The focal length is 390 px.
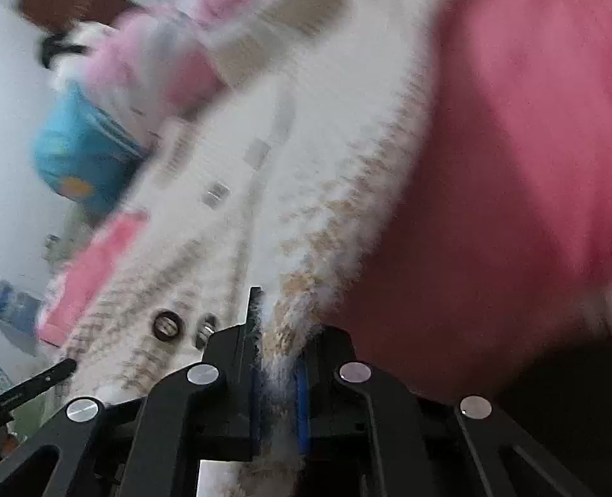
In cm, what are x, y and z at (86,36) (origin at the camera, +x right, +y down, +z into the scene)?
(-90.7, -86.7, 127.7)

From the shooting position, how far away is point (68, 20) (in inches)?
99.73

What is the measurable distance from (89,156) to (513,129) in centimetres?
104.1

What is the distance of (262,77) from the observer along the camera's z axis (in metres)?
0.498

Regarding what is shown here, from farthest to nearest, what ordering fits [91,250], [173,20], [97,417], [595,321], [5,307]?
1. [5,307]
2. [91,250]
3. [173,20]
4. [595,321]
5. [97,417]

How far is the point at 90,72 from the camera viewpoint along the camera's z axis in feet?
2.556

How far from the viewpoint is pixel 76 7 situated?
7.989 ft

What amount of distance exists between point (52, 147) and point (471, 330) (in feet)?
3.803

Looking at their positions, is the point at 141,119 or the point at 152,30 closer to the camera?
the point at 152,30

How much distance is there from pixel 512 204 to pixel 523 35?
5.24 inches

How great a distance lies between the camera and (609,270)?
152 mm

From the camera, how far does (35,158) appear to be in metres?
1.009

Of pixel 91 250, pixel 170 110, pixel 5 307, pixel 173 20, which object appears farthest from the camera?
pixel 5 307

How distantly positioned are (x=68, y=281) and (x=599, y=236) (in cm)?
127.2

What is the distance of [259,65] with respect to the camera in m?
0.501

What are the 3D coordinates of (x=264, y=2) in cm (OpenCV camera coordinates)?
(-5.1, -33.2, 45.9)

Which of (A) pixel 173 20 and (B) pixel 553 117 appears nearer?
(B) pixel 553 117

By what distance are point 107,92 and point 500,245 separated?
88.9 centimetres

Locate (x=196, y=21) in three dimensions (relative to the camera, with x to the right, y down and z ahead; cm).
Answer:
(-20.3, -42.7, 63.6)

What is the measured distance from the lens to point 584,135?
0.158 m

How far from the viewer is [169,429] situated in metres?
0.071

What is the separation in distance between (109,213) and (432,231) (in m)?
1.158

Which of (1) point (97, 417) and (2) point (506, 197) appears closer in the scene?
(1) point (97, 417)
